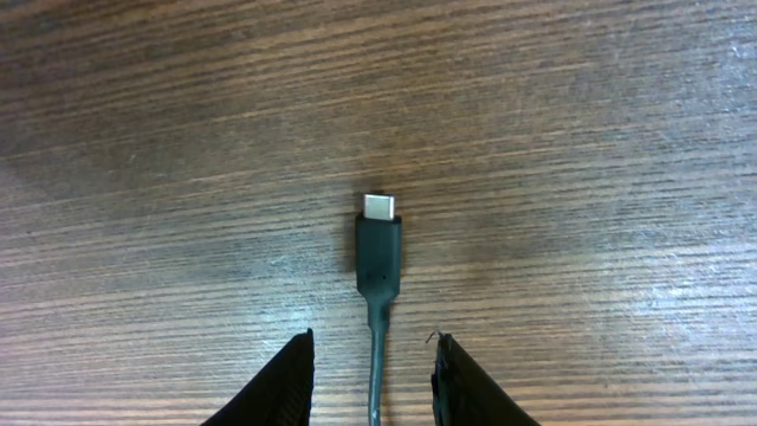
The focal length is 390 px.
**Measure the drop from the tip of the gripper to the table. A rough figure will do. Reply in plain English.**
The tips are 0.02 meters up.

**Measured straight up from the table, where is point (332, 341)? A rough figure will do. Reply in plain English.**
It's 0.00 meters up.

